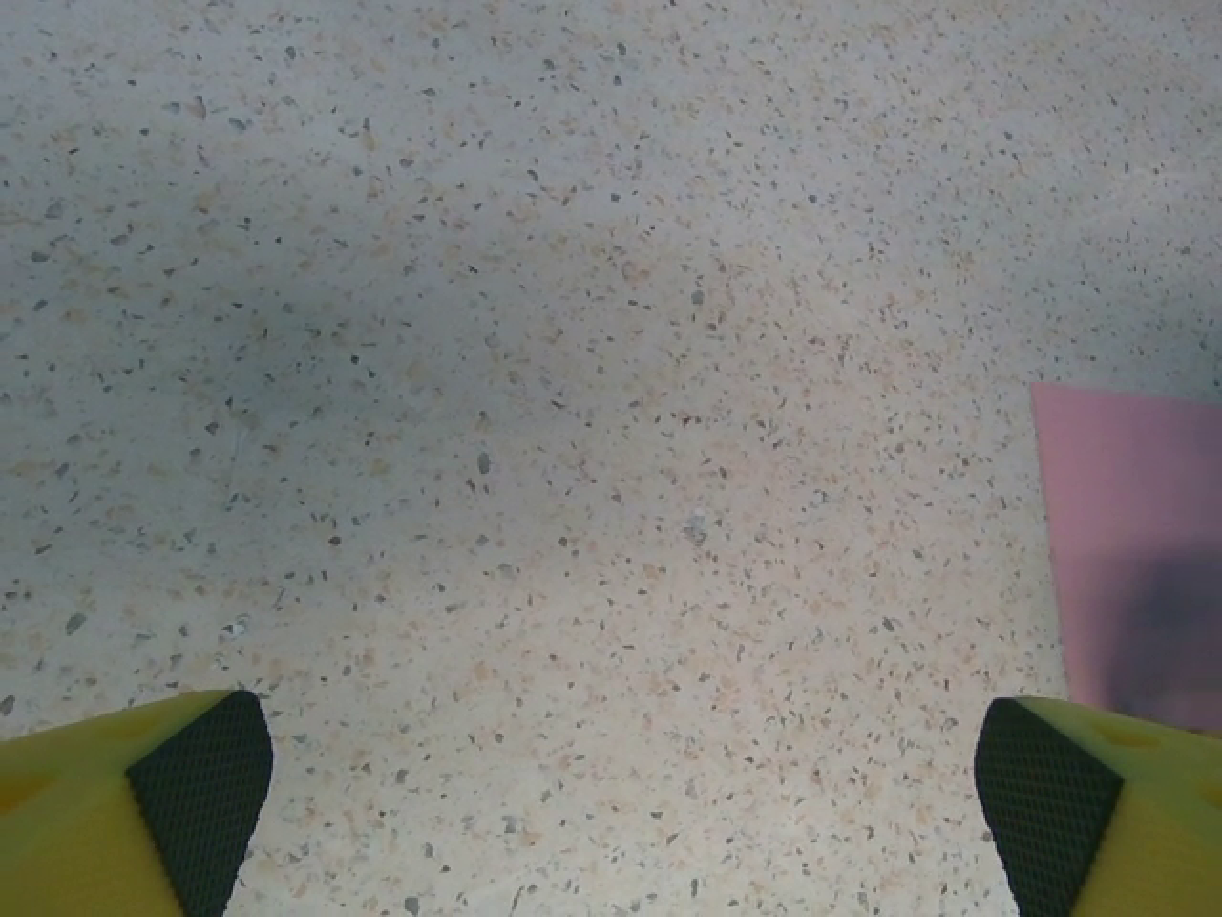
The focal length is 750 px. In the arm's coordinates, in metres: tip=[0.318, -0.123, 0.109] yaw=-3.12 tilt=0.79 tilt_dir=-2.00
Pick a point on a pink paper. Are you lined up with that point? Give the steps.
Pink paper: pixel (1131, 467)
Where the gripper would land, going straight down: (461, 676)
Gap right in the image ~ 0.259 m
Gap up in the image ~ 0.074 m
Image right, in the arm's axes = (cos(yaw), sin(yaw)) = (cos(-3.12), sin(-3.12)) = (-1.000, -0.022)
Image up, in the arm's axes = (-sin(yaw), cos(yaw)) = (0.022, -1.000)
Move = gap right * image right + gap up * image up = 0.259 * (-1.000, -0.022) + 0.074 * (0.022, -1.000) = (-0.257, -0.080) m
Goal = tip + move = (0.318, -0.123) + (-0.257, -0.080) = (0.061, -0.203) m
Length of the move = sqrt((-0.257)**2 + (-0.080)**2) = 0.269 m
Lined up (within 0.02 m)? 0.269 >= 0.02, so no
